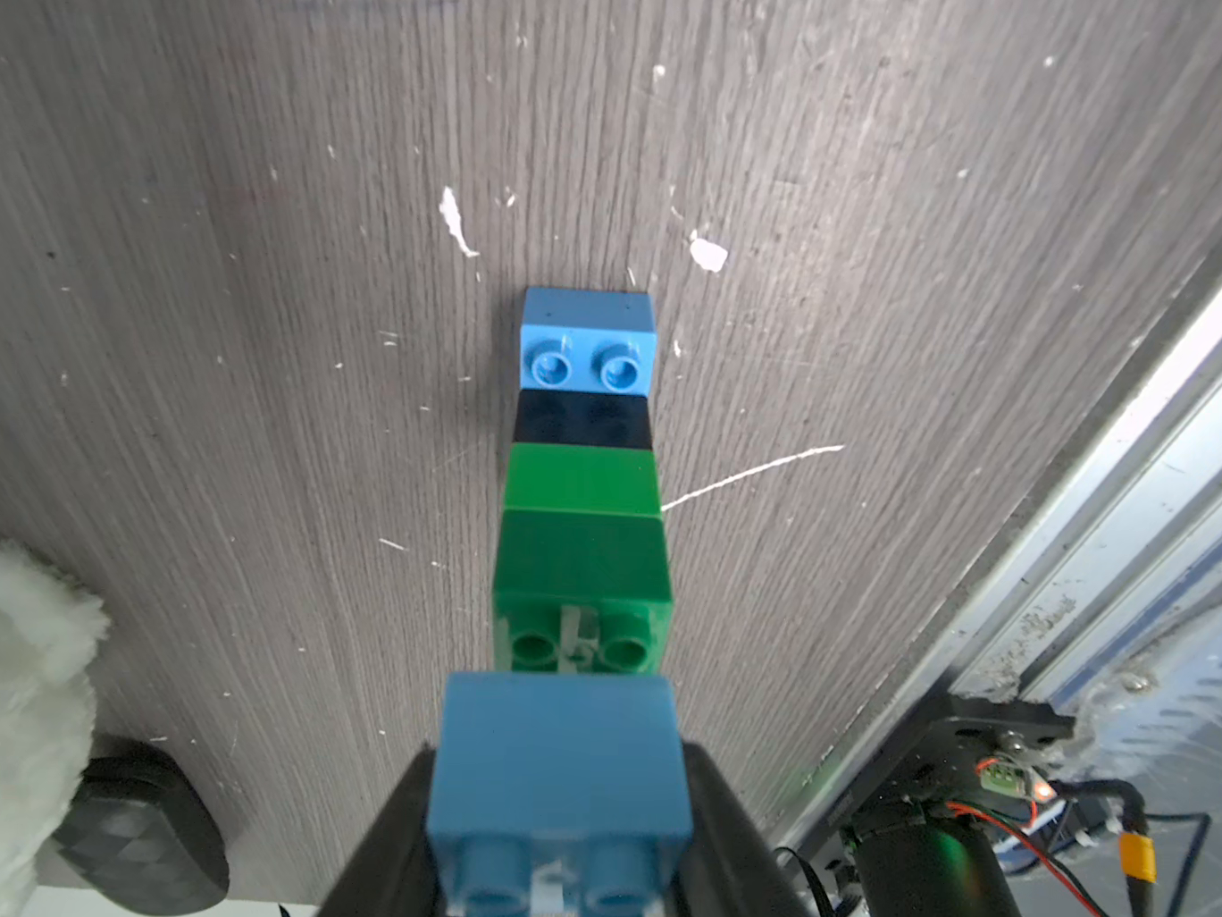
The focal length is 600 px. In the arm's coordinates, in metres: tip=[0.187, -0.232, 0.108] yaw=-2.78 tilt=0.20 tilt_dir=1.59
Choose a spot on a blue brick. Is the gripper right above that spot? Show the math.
Blue brick: at (555, 800)
Spot straight below the gripper: (549, 782)
Offset right in the picture ≈ 0.001 m
Offset up in the picture ≈ 0.023 m, ignoring height (the point only appears below the landing spot because of the viewpoint)
Picture right, in the arm's axes = (cos(yaw), sin(yaw)) = (cos(-2.78), sin(-2.78)) = (-0.935, -0.354)
Picture up, in the arm's axes = (-sin(yaw), cos(yaw)) = (0.354, -0.935)
Move = offset right × picture right + offset up × picture up = 0.001 × (-0.935, -0.354) + 0.023 × (0.354, -0.935) = (0.007, -0.022) m
Target = tip + move = (0.187, -0.232) + (0.007, -0.022) = (0.194, -0.254) m
Distance to move = √(0.007² + (-0.022)²) = 0.023 m
Lined up (within 0.02 m)? 0.023 ≥ 0.02, so no
